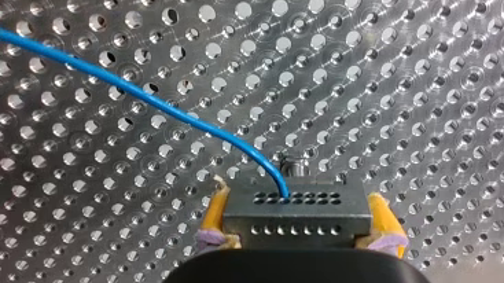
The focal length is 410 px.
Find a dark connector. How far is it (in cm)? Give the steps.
Position in the image: (295, 210)
Edges: (224, 209), (370, 221)
Span in the image = √((370 − 224)² + (221 − 209)²) = 146 px
Physical span ≈ 4.7 cm
Depth = focal length × physical span ÷ span in the image = 410 × 4.7 ÷ 146 = 13.2 cm
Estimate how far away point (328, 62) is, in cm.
24.0
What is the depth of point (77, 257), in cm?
29.8
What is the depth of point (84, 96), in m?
0.25
